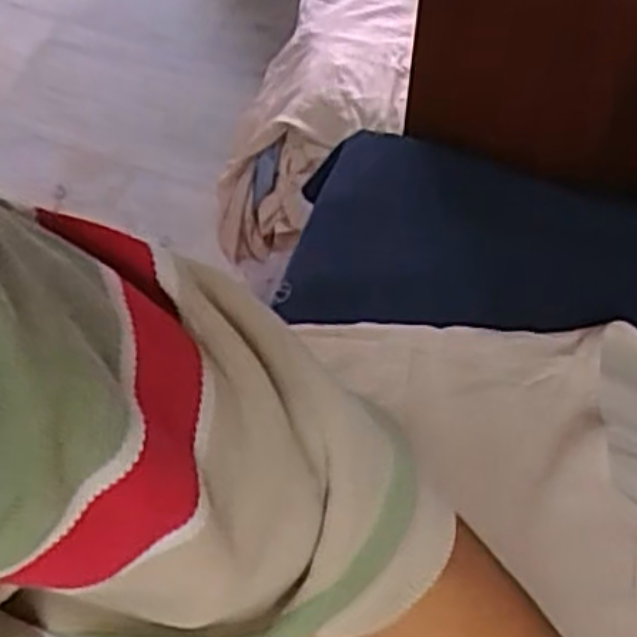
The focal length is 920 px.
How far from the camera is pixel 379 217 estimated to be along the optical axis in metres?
0.550

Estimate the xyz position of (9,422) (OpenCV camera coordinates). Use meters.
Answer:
(-0.055, 0.019, 0.168)

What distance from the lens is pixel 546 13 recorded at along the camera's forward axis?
0.908 metres

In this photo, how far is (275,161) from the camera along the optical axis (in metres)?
1.279

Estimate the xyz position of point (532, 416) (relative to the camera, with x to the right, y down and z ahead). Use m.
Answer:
(0.116, 0.053, 0.486)

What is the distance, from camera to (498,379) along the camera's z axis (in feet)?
1.632

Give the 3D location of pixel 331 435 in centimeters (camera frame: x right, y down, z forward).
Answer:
(0.4, 3.0, 23.3)

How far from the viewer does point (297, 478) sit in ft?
0.750

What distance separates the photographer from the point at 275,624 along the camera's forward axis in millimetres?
246

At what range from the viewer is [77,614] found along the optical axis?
28.5 centimetres

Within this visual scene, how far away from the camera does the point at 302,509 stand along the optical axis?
0.230 meters

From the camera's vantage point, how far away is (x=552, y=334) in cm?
50.7
